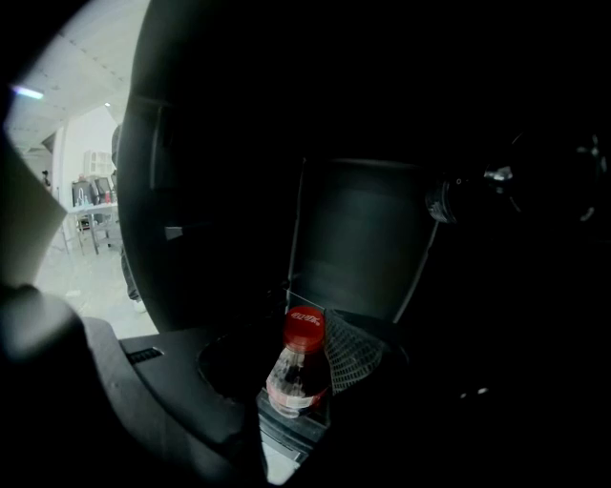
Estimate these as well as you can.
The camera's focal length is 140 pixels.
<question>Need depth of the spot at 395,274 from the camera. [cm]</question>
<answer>24.7 cm</answer>
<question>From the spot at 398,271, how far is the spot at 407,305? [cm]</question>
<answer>7.5 cm</answer>
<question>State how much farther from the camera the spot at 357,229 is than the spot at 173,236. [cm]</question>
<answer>13.4 cm</answer>
